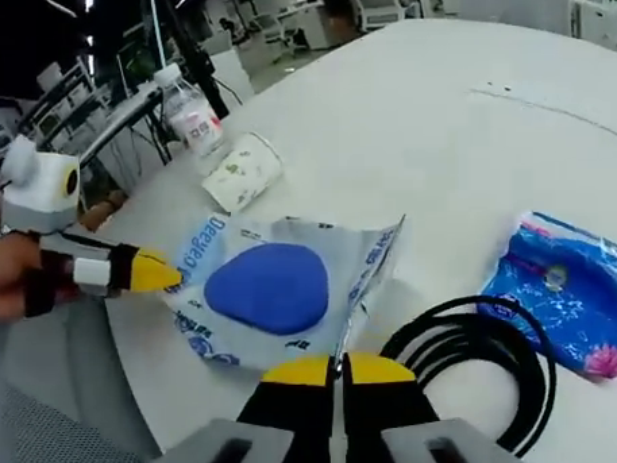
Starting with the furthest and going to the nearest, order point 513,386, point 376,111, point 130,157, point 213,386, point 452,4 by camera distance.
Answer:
point 452,4 → point 130,157 → point 376,111 → point 213,386 → point 513,386

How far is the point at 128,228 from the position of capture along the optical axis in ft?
1.36

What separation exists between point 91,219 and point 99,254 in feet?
2.82

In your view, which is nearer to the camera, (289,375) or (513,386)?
(289,375)

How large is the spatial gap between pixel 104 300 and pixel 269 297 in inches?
11.44

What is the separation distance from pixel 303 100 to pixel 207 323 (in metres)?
0.42

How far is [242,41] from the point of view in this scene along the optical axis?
4068 mm

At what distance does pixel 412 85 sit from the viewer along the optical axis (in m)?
0.39

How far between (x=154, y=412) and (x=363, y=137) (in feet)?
1.23

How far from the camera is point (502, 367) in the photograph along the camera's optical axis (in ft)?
0.42

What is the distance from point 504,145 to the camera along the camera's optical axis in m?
0.24

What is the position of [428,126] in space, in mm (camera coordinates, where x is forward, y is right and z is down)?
(307, 144, -128)

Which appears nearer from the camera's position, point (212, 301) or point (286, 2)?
point (212, 301)

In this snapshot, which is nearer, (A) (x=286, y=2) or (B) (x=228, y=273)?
(B) (x=228, y=273)

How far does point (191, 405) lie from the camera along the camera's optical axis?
185 millimetres

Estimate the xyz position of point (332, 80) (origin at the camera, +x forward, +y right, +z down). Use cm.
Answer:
(51.2, 4.4, -30.2)

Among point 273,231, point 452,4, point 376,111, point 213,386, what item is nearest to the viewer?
point 213,386

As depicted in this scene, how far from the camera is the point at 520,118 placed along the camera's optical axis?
26.2 centimetres

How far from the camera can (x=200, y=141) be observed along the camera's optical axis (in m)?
0.32

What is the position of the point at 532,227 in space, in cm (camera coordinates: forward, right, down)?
(17.5, 17.7, -0.2)

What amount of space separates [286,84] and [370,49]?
0.796 feet

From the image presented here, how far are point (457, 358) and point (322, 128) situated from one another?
0.34 m

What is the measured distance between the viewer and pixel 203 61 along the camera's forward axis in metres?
0.56
